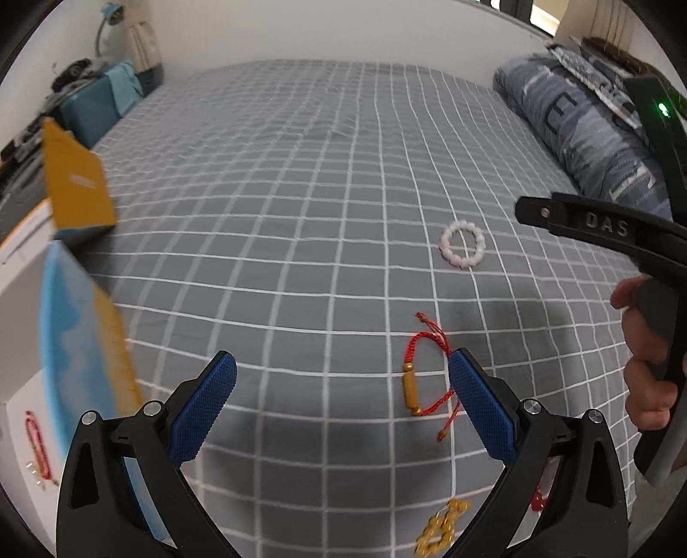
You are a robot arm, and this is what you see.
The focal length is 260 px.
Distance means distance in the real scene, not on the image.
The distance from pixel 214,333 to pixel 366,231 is 19.3 centimetres.
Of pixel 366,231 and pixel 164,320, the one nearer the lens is pixel 164,320.
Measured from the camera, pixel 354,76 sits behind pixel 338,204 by 34.3 centimetres.
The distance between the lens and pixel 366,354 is 20.9 centimetres.
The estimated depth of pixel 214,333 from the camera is 21.0 centimetres.
